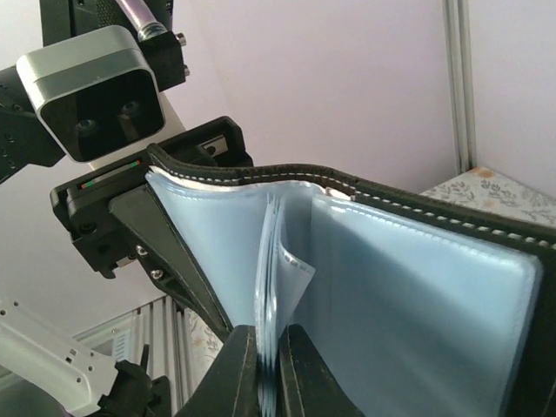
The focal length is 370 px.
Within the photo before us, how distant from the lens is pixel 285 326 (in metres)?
0.086

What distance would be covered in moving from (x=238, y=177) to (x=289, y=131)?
2.007 ft

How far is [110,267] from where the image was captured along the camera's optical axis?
208mm

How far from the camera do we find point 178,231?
6.11 inches

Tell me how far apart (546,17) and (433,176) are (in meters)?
0.374

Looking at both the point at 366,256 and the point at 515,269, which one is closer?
the point at 515,269

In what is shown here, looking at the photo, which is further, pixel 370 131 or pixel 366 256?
pixel 370 131

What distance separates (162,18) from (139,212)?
0.118 metres

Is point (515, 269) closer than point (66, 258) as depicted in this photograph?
Yes

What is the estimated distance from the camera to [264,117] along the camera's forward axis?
2.258 feet

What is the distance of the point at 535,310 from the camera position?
78mm

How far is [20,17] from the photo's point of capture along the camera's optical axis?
1.699 ft

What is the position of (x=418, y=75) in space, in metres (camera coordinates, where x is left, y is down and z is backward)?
(-0.272, -0.259, -0.736)

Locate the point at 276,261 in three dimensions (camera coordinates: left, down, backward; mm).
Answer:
(1, 14, -97)

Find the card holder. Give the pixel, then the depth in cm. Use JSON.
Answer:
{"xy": [417, 296], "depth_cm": 9.7}

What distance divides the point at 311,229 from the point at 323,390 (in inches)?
2.29

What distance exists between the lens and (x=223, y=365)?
69mm

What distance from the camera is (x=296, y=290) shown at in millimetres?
95
